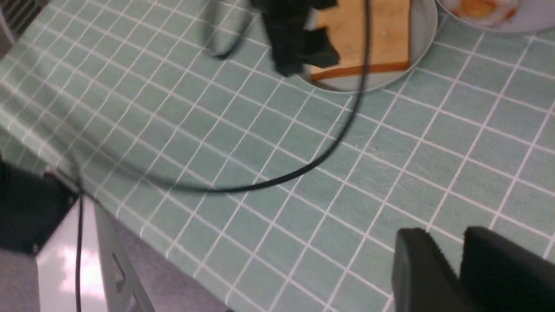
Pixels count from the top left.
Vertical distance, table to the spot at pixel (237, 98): 0.0 inches.
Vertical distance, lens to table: 16.5 inches.
